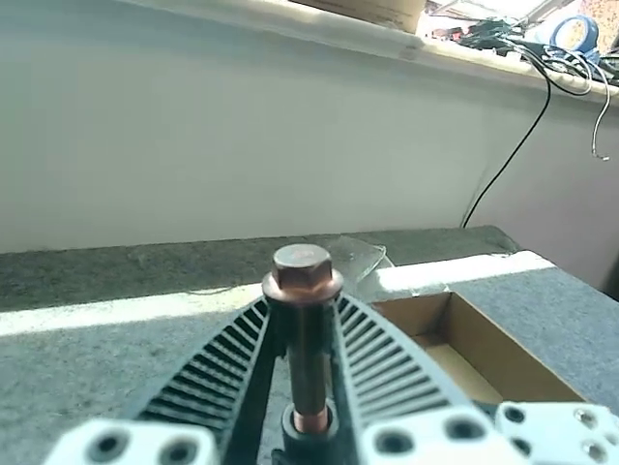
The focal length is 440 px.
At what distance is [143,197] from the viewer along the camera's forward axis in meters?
0.468

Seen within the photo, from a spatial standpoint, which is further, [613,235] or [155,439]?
[613,235]

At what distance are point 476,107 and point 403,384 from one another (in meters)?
0.628

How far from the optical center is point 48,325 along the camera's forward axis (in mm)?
348

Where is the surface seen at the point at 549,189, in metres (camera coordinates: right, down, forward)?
(0.454, -0.081, 0.827)

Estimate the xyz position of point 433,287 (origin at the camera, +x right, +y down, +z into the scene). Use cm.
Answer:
(15.3, 6.7, 53.7)

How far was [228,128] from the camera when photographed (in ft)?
1.560

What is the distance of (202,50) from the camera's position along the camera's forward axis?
0.426 meters

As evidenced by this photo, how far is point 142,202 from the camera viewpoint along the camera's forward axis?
47.0cm

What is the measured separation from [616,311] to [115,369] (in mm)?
609

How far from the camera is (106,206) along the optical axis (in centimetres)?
45.4

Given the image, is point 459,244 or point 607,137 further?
point 607,137

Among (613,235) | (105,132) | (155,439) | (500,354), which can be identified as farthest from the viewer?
(613,235)

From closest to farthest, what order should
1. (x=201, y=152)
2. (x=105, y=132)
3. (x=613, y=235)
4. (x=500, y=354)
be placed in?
(x=500, y=354) < (x=105, y=132) < (x=201, y=152) < (x=613, y=235)

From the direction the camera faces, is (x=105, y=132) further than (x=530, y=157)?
No

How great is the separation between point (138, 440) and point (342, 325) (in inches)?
2.06

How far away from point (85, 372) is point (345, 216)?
15.33 inches

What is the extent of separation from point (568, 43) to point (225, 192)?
2.214ft

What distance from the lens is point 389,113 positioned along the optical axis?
568 mm

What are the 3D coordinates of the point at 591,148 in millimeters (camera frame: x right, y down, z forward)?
(533, -158, 827)

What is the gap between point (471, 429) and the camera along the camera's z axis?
2.93 inches

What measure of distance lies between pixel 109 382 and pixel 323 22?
0.372m

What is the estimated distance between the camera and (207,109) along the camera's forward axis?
1.495 feet
